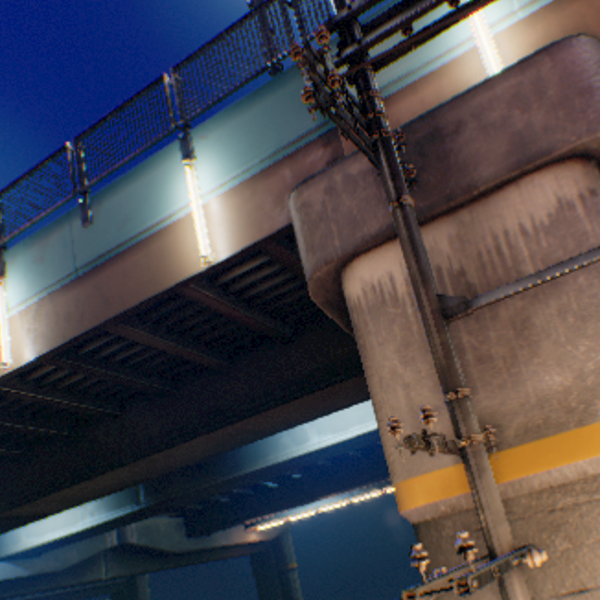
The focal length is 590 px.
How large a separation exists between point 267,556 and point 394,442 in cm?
3903

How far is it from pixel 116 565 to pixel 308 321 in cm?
2473

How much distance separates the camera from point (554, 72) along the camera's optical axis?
6.66 metres

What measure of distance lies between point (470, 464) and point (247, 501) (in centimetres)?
2979

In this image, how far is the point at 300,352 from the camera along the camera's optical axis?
12.7 metres

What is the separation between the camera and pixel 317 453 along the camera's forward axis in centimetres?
1869

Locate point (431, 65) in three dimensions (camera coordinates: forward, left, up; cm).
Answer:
(858, -188, 319)

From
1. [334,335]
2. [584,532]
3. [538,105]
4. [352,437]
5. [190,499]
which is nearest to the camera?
[584,532]

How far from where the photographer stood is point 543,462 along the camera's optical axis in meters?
5.61

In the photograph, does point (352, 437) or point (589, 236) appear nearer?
point (589, 236)

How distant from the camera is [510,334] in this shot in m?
6.17

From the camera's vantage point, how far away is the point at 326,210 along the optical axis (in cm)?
786

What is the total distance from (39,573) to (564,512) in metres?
26.8

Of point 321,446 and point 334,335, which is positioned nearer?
point 334,335

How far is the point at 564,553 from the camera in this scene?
5.31 m

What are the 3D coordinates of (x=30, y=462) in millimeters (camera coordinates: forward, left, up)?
(16512, 7259, -4529)

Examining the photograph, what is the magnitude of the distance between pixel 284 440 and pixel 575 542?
1394 centimetres

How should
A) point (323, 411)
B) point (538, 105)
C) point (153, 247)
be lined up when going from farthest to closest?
point (323, 411) → point (153, 247) → point (538, 105)

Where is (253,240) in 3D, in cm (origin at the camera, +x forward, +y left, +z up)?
(954, 68, 87)

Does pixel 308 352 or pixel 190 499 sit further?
pixel 190 499

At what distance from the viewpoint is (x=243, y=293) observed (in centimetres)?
1152

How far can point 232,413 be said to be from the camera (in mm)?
13238

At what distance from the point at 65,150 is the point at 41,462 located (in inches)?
335
